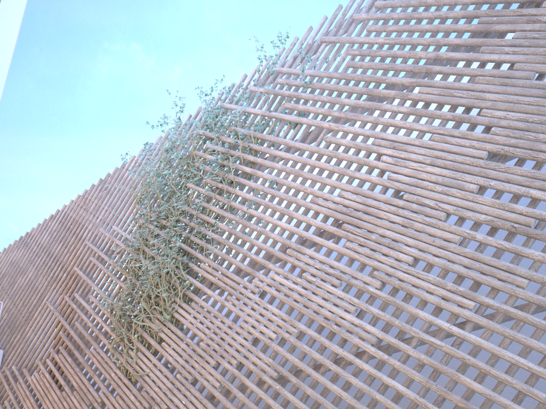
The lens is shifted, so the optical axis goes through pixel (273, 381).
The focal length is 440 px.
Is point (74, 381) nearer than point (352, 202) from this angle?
No

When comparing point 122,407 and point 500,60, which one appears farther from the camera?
point 122,407

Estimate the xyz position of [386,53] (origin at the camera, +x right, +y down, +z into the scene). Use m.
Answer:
(0.63, -1.82, 2.44)

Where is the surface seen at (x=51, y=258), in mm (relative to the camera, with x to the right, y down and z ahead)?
(-2130, -1181, 4218)

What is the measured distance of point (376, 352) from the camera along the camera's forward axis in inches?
76.2

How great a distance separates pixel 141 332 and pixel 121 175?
72.4 inches

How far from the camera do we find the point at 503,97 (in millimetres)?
1959

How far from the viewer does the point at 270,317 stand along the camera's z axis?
2341 millimetres

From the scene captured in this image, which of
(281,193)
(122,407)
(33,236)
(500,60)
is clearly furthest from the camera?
(33,236)

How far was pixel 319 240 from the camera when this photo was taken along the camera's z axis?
2.31 meters

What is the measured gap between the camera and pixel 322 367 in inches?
84.2

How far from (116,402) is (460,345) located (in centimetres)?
211

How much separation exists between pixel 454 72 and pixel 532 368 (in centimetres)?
158

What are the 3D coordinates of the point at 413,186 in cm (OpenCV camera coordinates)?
(67, -93, 210)

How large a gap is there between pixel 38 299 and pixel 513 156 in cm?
392

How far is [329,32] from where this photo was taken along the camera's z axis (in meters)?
2.94

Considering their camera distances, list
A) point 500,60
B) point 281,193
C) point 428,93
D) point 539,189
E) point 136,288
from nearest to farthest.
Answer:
point 539,189, point 500,60, point 428,93, point 281,193, point 136,288

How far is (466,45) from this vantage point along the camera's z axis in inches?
85.5

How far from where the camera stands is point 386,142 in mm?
2248

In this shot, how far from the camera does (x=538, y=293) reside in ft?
5.57

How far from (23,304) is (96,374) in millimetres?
1713

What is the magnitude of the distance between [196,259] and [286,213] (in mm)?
743

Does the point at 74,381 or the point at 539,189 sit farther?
the point at 74,381
